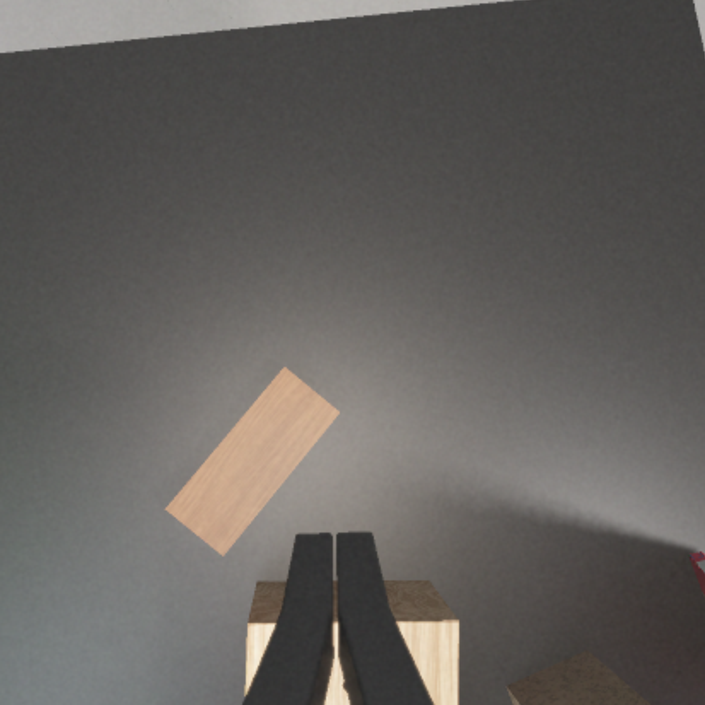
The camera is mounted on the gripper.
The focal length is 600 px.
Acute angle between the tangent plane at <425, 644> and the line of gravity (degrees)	90
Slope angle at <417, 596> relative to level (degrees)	90
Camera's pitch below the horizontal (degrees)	83
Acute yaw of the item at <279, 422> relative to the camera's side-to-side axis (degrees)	51
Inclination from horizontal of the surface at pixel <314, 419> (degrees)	0
